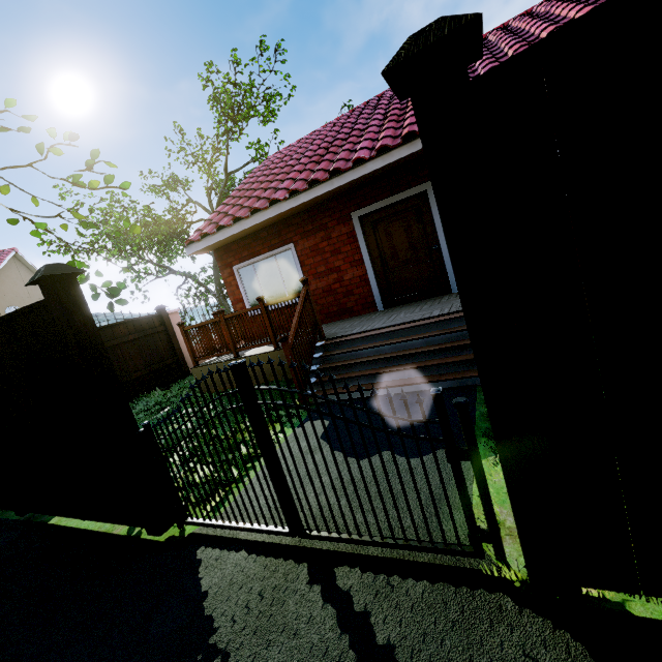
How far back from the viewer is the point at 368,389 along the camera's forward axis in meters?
4.76

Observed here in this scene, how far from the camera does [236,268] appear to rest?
8883mm

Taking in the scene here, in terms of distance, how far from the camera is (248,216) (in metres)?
7.59

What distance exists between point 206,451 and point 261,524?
230 centimetres

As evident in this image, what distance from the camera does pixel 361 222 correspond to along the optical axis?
7.23 m

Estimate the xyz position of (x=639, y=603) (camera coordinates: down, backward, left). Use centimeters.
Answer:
(129, -157, -146)

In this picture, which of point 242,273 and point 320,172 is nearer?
point 320,172

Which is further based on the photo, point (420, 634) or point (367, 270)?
point (367, 270)

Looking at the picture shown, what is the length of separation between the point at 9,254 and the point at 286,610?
90.6ft

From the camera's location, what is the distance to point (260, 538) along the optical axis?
9.05ft

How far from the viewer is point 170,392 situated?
9.16 metres

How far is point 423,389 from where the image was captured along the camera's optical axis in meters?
4.44

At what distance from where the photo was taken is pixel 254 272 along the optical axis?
28.6 ft

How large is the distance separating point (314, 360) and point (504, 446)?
14.3 feet

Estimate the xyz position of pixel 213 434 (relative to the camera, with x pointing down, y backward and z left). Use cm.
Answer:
(165, -527, 187)

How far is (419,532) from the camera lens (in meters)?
2.32

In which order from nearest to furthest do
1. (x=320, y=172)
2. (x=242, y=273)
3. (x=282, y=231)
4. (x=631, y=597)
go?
(x=631, y=597), (x=320, y=172), (x=282, y=231), (x=242, y=273)

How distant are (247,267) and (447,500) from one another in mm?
7895

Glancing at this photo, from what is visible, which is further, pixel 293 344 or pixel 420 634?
pixel 293 344

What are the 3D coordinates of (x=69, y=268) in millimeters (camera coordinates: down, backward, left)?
(-534, -2826, 2230)

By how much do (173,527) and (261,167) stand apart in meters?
10.9

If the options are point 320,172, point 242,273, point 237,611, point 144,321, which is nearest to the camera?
point 237,611

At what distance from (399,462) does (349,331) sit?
3.20 metres
